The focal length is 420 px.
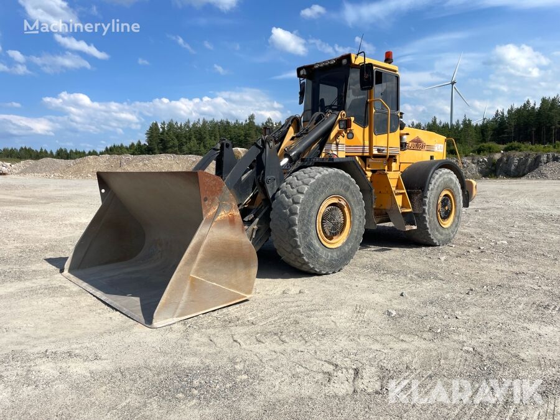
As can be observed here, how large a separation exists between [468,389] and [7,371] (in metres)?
3.16

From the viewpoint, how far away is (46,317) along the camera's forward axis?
13.0 ft

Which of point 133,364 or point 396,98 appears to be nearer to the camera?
point 133,364

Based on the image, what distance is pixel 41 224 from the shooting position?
951 cm

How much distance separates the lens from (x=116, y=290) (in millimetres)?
4723

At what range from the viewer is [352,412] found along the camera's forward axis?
2494 mm

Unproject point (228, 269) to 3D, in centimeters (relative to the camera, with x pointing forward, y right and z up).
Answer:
(418, -52, -59)

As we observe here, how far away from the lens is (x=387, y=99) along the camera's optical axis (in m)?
6.89

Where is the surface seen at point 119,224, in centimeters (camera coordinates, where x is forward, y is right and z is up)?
(595, -230, -20)

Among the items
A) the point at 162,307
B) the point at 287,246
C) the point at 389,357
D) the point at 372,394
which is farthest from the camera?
the point at 287,246

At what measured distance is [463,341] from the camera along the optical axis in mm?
3422

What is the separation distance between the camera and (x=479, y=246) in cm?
725

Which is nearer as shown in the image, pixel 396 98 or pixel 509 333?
pixel 509 333

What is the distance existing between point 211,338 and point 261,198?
245cm

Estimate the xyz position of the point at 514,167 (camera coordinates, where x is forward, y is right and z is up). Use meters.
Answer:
(40.69, 22.87, 4.13)

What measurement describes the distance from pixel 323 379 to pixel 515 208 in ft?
40.9

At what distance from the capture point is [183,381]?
283cm

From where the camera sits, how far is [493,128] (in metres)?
70.9

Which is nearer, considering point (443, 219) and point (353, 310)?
point (353, 310)

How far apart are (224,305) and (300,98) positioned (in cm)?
424

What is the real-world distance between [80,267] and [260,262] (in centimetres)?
244

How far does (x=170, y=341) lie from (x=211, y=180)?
156 centimetres

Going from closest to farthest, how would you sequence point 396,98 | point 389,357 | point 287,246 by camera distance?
point 389,357 → point 287,246 → point 396,98
